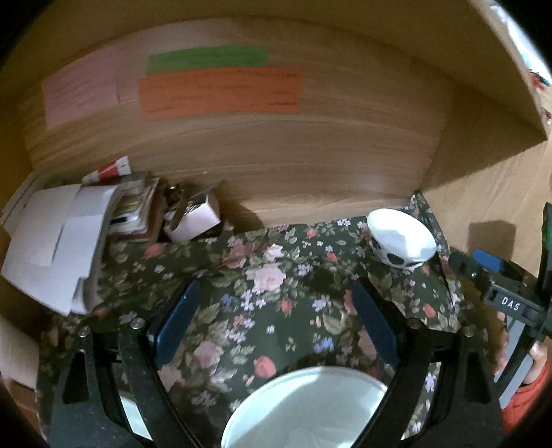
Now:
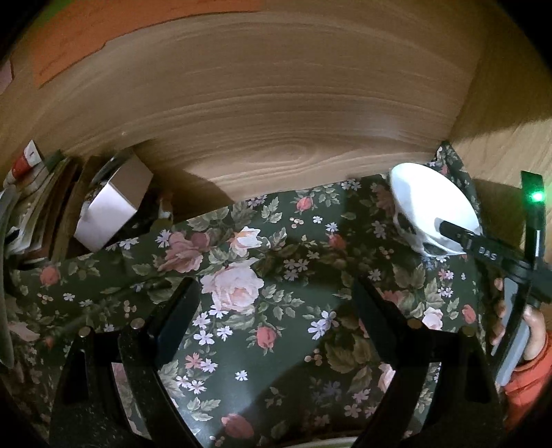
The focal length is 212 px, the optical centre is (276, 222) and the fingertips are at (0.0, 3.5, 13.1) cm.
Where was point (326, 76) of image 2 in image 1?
[333, 153]
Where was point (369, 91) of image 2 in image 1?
[361, 161]
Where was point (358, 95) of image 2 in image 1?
[353, 164]
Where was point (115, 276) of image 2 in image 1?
[197, 259]
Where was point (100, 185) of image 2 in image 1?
[195, 201]
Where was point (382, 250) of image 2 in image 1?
[361, 263]
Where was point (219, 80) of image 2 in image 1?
[269, 152]
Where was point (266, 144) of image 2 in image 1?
[290, 193]
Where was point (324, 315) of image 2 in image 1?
[322, 297]
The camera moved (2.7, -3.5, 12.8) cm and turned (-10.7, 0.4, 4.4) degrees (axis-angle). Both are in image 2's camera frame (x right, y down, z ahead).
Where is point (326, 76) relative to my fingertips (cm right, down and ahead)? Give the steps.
Same point in image 1: (333, 153)
Lens distortion: too large to triangulate
Depth ≈ 15.7 cm
Right of the camera ≈ 4.6 cm
Down from the camera ≈ -13.4 cm
Offset = (right, down, depth) - fingertips = (4.6, -13.4, 15.7) - (0.0, 3.5, 13.1) = (4.6, -16.9, 2.6) cm
Between the fingers? no
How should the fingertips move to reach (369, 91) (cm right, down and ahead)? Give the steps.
Same point in image 1: (361, 161)
Lens distortion: too large to triangulate
Depth ≈ 17.5 cm
Right of the camera ≈ 9.8 cm
Down from the camera ≈ -13.7 cm
Offset = (right, down, depth) - fingertips = (9.8, -13.7, 17.5) - (0.0, 3.5, 13.1) = (9.8, -17.2, 4.4) cm
Between the fingers? no
